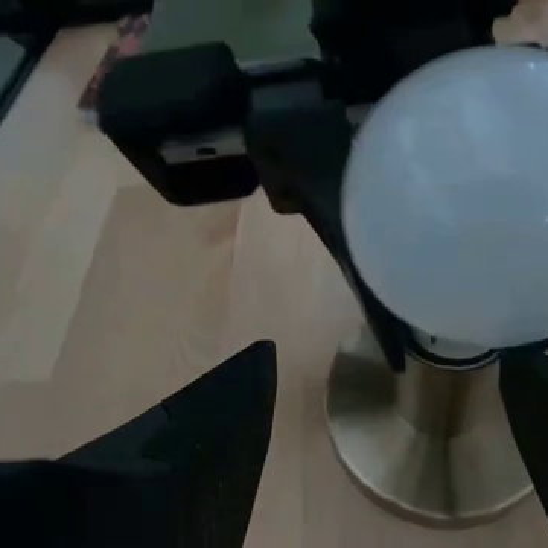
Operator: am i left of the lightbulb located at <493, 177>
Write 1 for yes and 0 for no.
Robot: 1
